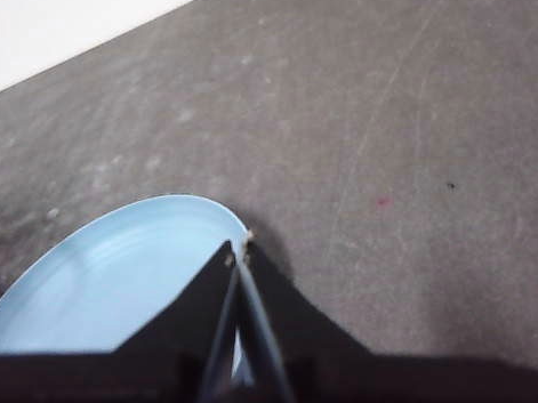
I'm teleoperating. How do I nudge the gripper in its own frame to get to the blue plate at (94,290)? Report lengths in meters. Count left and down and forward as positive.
0.095, 0.135, 0.171
